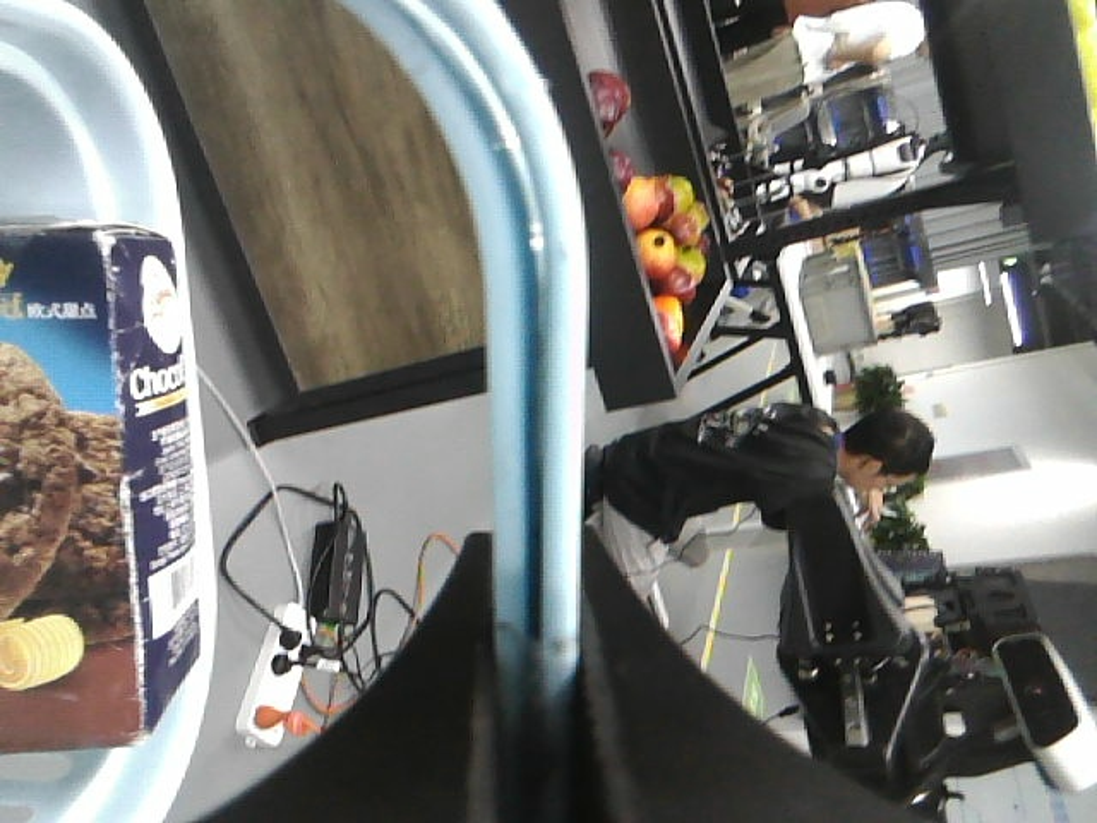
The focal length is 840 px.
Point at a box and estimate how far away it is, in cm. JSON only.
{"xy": [96, 492], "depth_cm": 19.0}
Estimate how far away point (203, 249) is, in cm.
138.7
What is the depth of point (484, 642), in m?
0.094
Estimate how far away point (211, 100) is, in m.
1.284
